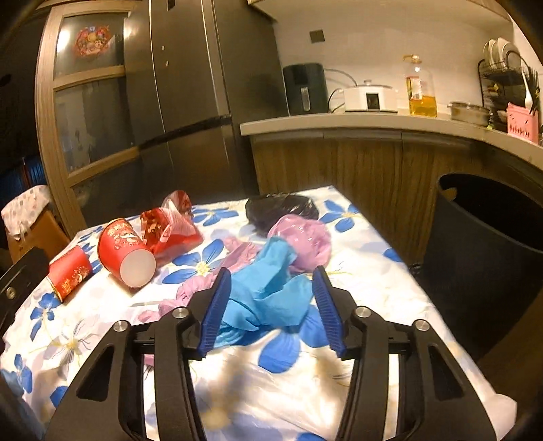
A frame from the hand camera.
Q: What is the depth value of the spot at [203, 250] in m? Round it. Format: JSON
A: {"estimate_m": 0.27}
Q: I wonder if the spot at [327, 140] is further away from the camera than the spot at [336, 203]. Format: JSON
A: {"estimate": true}
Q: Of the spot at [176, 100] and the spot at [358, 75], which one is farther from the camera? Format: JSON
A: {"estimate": "spot at [358, 75]"}
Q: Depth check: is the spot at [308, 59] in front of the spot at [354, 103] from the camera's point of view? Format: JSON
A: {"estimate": false}
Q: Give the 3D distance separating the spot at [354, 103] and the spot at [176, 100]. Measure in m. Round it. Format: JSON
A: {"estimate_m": 0.80}
